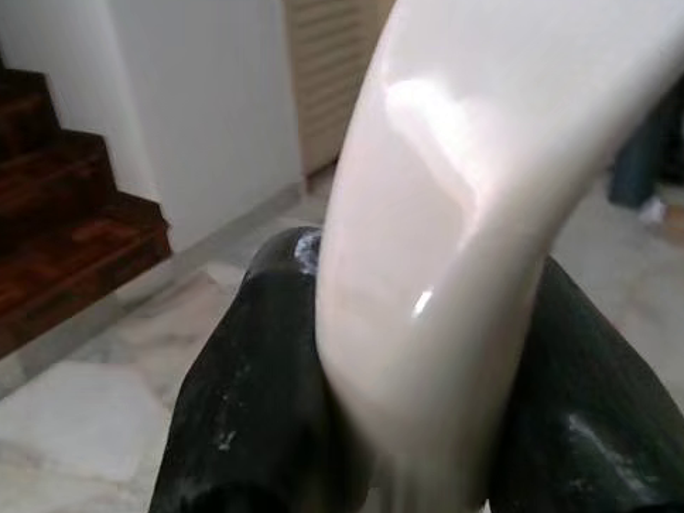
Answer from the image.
1. How far does the surface at (354, 402) lie from the point of view of this shot? Report lengths in cm.
6.0 centimeters
2. Give me the range from the camera to the surface at (308, 314). Report lengths in cm.
6.5 centimeters
3. Estimate depth: the surface at (430, 478). Report lengths in cm.
6.3 centimeters
4. depth from camera for the surface at (492, 478)
Report lengths in cm.
6.6 centimeters
5. What depth does the camera see the surface at (475, 492) at? Report lengths in cm.
6.7 centimeters
6. If I'm looking through this camera, how far away is the surface at (310, 308)? Report lengths in cm.
6.5 centimeters
7. If I'm looking through this camera, how far away is the surface at (471, 509)? Report lengths in cm.
6.9 centimeters
